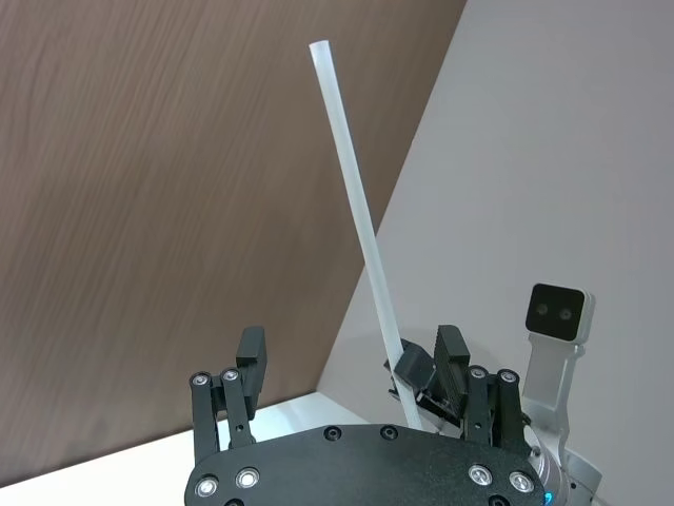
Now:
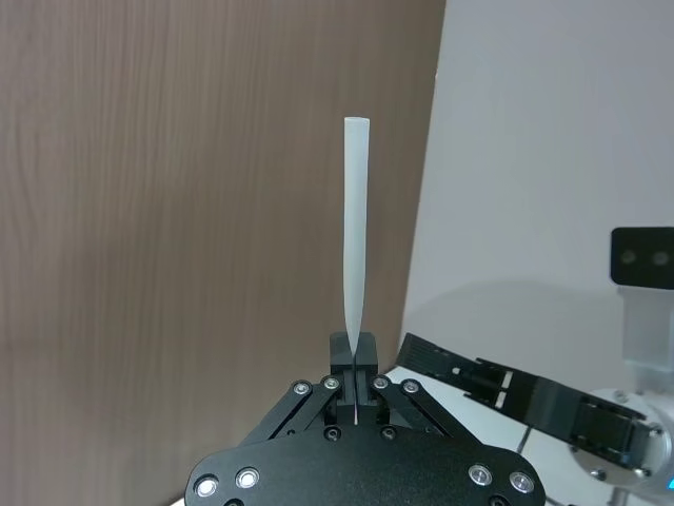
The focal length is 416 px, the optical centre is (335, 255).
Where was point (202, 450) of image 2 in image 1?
[111, 420]
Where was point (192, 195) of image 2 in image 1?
[178, 167]
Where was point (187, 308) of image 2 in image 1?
[141, 272]
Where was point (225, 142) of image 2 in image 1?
[221, 130]
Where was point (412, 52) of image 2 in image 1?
[401, 106]
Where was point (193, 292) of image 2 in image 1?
[151, 258]
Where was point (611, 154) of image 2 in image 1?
[545, 239]
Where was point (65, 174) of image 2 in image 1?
[70, 109]
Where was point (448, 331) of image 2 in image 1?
[372, 367]
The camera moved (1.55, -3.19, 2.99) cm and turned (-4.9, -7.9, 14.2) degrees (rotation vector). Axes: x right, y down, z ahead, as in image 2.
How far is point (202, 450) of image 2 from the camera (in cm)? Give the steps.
In image 1: (111, 420)
Lens distortion: small
Without the rotation = (111, 420) rotated by (4.9, 7.9, -14.2) degrees = (224, 411)
Disparity in y = 411 - 450 = -39 px
Pixels from centre = 411 - 255 = 156 px
Depth = (focal length * move down - pixels from centre * move ahead) / disparity = (416 * (-3.19) - 156 * 2.99) / (-39) = (-1327.04 - 466.44) / (-39) = -1793.48 / (-39) = 46.0 cm
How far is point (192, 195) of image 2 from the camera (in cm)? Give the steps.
In image 1: (178, 167)
Lens distortion: small
Without the rotation = (178, 167) rotated by (4.9, 7.9, -14.2) degrees = (218, 168)
Disparity in y = 168 - 195 = -27 px
Pixels from centre = 168 - 255 = -87 px
Depth = (focal length * move down - pixels from centre * move ahead) / disparity = (416 * (-3.19) - (-87) * 2.99) / (-27) = (-1327.04 - (-260.13)) / (-27) = -1066.91 / (-27) = 39.5 cm
